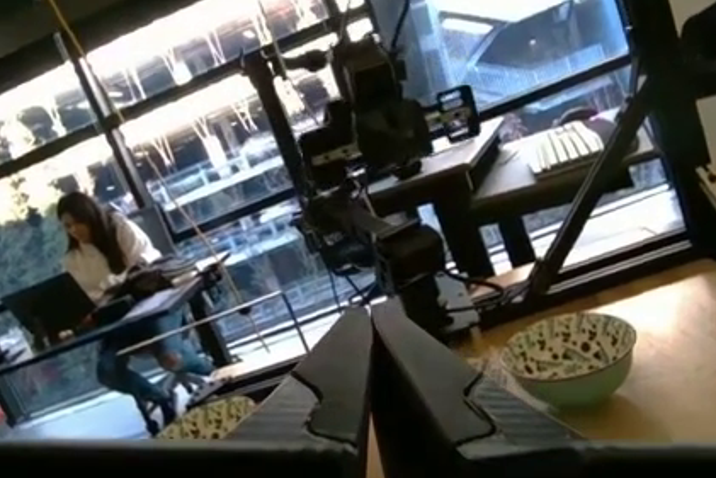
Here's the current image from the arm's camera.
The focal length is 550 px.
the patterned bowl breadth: 4.8 inches
